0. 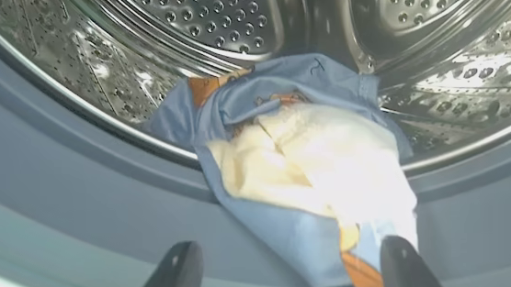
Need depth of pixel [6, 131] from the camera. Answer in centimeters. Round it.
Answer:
15 centimetres
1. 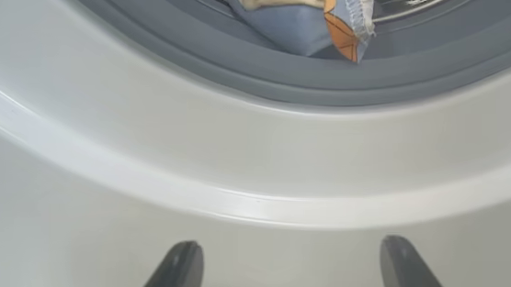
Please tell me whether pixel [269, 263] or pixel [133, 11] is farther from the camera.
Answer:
Pixel [269, 263]
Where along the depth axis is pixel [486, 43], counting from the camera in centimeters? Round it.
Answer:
21 centimetres
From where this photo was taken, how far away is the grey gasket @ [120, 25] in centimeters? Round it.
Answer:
22 centimetres
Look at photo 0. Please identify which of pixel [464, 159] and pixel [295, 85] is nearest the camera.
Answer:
Pixel [464, 159]
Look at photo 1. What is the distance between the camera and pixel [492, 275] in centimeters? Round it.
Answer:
30 centimetres
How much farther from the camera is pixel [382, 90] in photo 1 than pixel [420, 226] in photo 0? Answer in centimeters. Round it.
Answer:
6 centimetres
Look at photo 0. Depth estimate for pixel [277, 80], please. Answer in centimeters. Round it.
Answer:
28 centimetres
